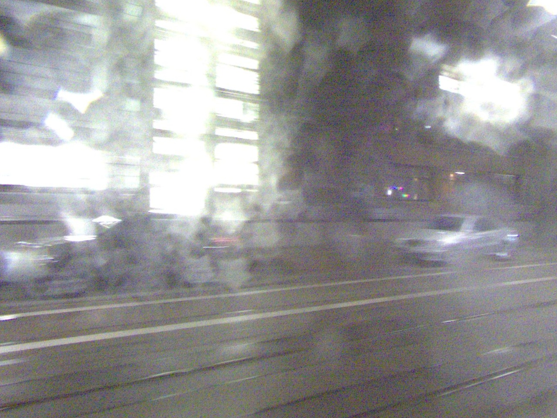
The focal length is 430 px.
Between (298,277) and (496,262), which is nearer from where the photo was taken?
(298,277)

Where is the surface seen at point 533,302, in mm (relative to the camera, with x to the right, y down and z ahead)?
(4294, 1507, 7302)

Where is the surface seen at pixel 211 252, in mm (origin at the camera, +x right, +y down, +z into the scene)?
(-1374, 857, 8712)

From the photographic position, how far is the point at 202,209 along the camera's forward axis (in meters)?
19.5

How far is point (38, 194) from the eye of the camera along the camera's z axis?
734 inches

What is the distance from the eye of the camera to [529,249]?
16291mm

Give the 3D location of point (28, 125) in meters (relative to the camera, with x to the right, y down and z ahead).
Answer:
(-10.27, -3.31, 17.19)

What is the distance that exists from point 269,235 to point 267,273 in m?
5.06

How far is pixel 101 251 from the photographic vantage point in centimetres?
735

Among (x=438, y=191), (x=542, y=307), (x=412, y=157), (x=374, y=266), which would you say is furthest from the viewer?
(x=438, y=191)

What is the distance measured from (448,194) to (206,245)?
3045 cm

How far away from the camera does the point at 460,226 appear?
49.6 ft

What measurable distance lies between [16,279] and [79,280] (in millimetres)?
983

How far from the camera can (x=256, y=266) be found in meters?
10.4

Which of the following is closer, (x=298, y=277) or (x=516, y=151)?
(x=298, y=277)

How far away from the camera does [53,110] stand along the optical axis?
18873 millimetres

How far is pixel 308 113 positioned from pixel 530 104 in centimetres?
930

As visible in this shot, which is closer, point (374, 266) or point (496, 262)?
point (374, 266)

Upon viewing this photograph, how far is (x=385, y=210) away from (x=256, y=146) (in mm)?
6822

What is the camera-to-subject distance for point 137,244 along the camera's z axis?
777cm

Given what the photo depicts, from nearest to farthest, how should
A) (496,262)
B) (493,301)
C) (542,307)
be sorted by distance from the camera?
(542,307)
(493,301)
(496,262)

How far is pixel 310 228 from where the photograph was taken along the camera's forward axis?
15.8 meters

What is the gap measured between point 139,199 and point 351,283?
1177 centimetres
